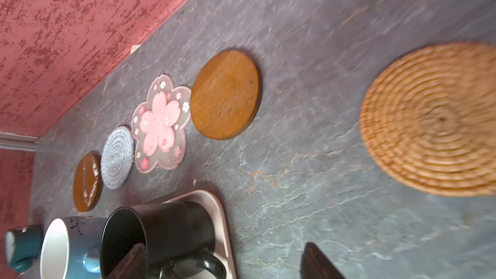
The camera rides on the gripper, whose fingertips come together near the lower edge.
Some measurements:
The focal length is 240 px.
What's the vertical misalignment between the gripper heading and the wicker coaster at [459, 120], seen in the wrist cam?
=> up: 1.6 centimeters
How far forward is the wicker coaster, measured from the fingertips along where the gripper points?
=> 9.2 centimeters
teleop check: sideways distance from claw to the wicker coaster?
=> right: 17.1 centimeters
Tell me if the black mug is further right than the fingers. Answer yes or no.
=> no
